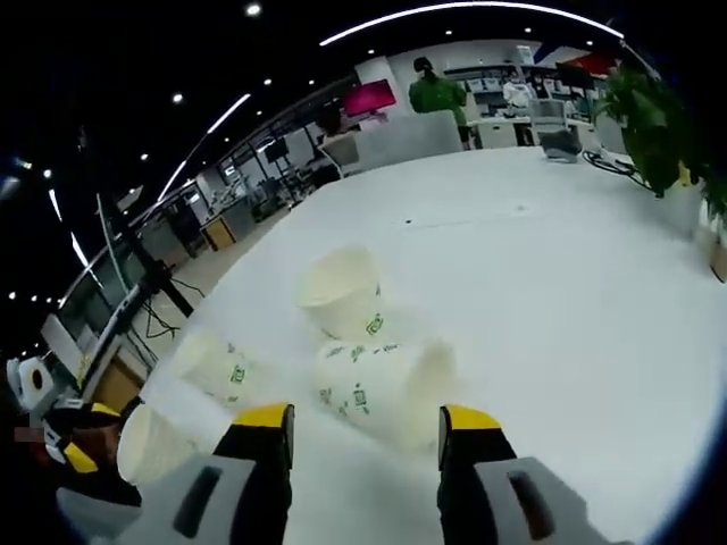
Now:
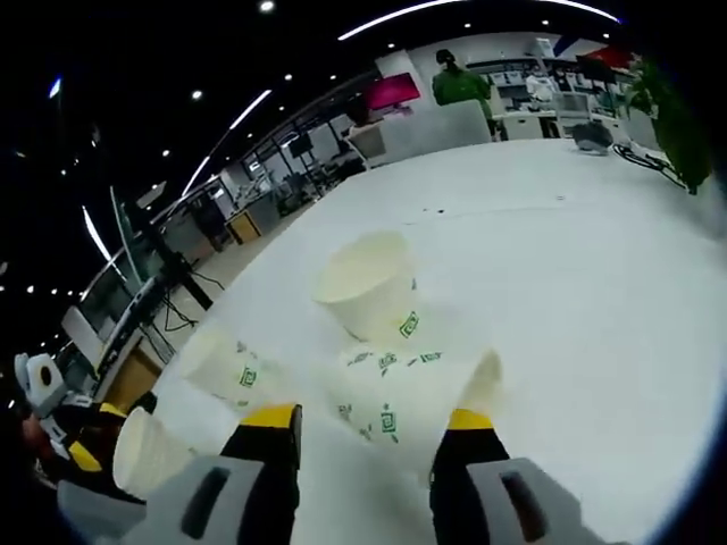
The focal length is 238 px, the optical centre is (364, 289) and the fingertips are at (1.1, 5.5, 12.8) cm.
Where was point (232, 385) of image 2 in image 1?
[223, 382]
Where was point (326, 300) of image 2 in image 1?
[305, 304]
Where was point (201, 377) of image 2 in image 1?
[195, 376]
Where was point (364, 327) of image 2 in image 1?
[337, 327]
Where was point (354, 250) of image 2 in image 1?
[329, 262]
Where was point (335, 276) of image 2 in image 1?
[312, 283]
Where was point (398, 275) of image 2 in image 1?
[366, 284]
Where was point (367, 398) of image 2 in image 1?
[342, 382]
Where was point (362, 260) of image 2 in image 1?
[336, 271]
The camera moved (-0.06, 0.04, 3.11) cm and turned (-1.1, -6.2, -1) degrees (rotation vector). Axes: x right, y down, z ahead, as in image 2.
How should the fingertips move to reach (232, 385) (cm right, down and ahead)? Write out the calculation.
Match in image 1: (223, 382)
Lens distortion: too large to triangulate
Depth by eye: about 17.4 cm
Right of the camera: about -11.7 cm
Down from the camera: about 8.5 cm
Offset = (right, down, depth) - fingertips = (-11.7, 8.5, 17.4) - (1.1, 5.5, 12.8) = (-12.8, 3.0, 4.6) cm
Between the fingers? no
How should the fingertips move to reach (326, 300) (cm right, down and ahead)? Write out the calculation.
Match in image 1: (305, 304)
Lens distortion: small
With the camera's turn undone = (305, 304) rotated by (1.1, 6.2, 1) degrees = (332, 298)
Shift in x = 332 - 326 = 6 px, too small to triangulate
Depth by eye: about 14.3 cm
Right of the camera = (x - centre x) * depth / focal length = (326 - 364) * 14.3 / 238 = -2.3 cm
Down from the camera = (y - centre y) * depth / focal length = (300 - 289) * 14.3 / 238 = 0.7 cm
Offset = (right, down, depth) - fingertips = (-2.3, 0.7, 14.3) - (1.1, 5.5, 12.8) = (-3.4, -4.8, 1.5) cm
Between the fingers? no
